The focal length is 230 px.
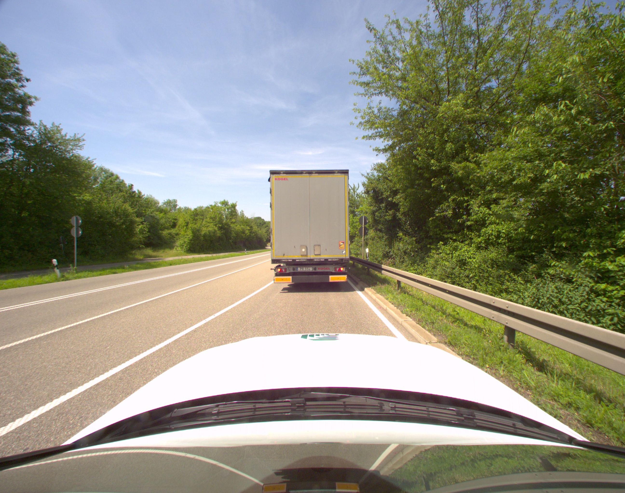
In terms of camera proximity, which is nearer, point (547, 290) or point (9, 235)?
point (547, 290)

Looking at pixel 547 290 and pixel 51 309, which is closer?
pixel 547 290

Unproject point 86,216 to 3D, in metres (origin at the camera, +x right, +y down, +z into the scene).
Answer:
(-22.08, -2.72, 22.42)

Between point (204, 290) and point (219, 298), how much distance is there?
145 centimetres

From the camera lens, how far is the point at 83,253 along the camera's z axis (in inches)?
854

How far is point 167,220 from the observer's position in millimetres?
63827

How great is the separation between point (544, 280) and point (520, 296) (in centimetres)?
77

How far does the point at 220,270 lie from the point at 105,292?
6.96m

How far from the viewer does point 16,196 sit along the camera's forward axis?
18782mm

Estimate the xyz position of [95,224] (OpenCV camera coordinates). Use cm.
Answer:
(-2234, -200, 2358)

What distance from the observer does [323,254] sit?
762 cm

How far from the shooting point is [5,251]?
617 inches

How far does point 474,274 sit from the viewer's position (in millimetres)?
6913

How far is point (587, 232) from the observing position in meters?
5.15

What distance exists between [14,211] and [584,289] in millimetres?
29154

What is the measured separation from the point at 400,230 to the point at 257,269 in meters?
9.32

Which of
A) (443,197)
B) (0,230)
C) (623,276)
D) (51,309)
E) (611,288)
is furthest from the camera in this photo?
(0,230)

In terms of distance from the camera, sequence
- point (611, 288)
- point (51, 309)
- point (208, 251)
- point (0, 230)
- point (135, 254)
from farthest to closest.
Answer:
point (208, 251), point (135, 254), point (0, 230), point (51, 309), point (611, 288)

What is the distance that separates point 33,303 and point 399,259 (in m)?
13.6

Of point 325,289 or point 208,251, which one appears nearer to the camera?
point 325,289

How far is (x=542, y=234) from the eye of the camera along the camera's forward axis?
534 cm

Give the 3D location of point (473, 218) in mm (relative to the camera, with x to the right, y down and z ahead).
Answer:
(5036, -852, 7537)

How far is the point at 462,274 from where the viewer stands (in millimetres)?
7494
